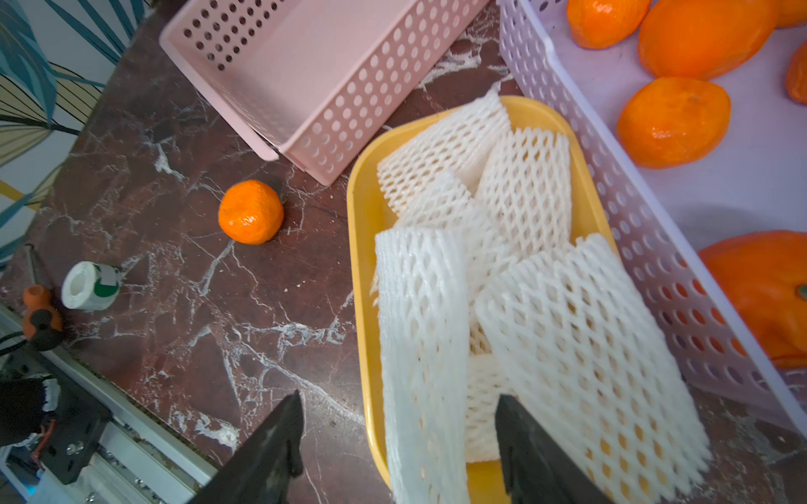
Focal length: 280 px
Measured at the fingertips, my distance to the yellow tray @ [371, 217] is 6 in.
With the gripper as reference, the pink basket @ [304, 70] sits to the left.
The distance from the fingertips to the bare orange @ [699, 37] is 12 in.
The along-axis distance from the fingertips to the pink basket @ [304, 70] works out to 14 in.
